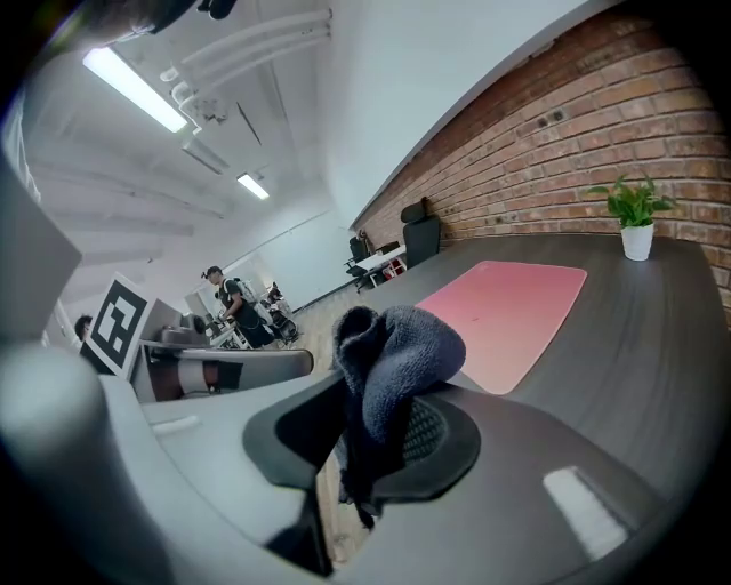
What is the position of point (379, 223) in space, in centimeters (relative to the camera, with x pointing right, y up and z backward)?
(19.6, 93.2, -252.3)

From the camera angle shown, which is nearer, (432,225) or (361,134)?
(432,225)

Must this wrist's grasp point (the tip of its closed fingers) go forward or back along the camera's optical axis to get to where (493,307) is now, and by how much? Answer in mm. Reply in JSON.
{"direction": "forward", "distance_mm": 272}

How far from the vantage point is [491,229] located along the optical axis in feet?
2.76

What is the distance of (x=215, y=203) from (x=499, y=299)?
4809 mm

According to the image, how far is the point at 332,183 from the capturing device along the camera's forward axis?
3.20 meters

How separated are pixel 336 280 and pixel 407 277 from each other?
394.7 cm

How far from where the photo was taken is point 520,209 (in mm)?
619

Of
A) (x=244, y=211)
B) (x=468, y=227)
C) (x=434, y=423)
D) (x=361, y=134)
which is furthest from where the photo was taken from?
(x=244, y=211)

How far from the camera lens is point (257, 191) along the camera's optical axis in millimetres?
2873

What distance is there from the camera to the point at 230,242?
151.99 inches

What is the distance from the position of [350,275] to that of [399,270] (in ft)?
9.72

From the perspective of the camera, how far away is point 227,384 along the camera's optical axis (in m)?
0.09

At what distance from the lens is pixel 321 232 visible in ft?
14.21

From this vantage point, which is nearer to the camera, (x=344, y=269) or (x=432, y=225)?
(x=432, y=225)

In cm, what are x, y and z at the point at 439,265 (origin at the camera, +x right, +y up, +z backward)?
(37.0, 9.9, -84.3)

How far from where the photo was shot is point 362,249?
401.0cm

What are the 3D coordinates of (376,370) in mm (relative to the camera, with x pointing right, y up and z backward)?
(5, -43, -81)

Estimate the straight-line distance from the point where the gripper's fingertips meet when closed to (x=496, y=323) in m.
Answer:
0.38

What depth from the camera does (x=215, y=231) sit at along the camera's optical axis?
12.019ft

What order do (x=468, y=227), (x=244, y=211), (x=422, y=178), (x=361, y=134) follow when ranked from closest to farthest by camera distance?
(x=468, y=227) < (x=422, y=178) < (x=361, y=134) < (x=244, y=211)

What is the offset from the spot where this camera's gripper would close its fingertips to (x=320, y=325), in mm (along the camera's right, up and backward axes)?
(-864, -700, -3026)

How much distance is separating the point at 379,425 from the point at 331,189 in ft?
13.65

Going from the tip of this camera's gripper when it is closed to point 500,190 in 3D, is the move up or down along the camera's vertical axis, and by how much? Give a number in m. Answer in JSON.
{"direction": "up", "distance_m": 0.523}

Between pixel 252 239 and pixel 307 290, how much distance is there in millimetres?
2030

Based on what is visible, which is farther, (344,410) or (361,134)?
(361,134)

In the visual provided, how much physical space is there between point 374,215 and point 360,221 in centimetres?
99.7
